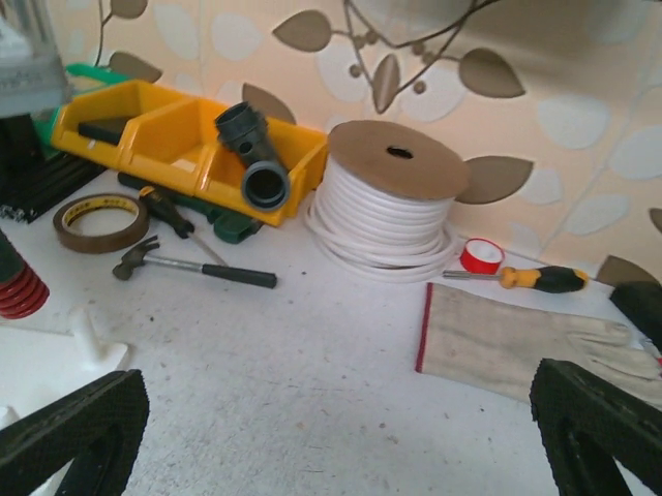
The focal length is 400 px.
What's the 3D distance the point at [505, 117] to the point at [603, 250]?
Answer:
23.0 cm
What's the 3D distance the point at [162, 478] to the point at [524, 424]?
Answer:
30.0 cm
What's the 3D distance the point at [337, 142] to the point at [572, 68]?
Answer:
27.6 cm
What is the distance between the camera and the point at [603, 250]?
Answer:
53.9 cm
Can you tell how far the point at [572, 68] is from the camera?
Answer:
44.7 cm
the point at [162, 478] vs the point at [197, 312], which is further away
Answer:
The point at [197, 312]
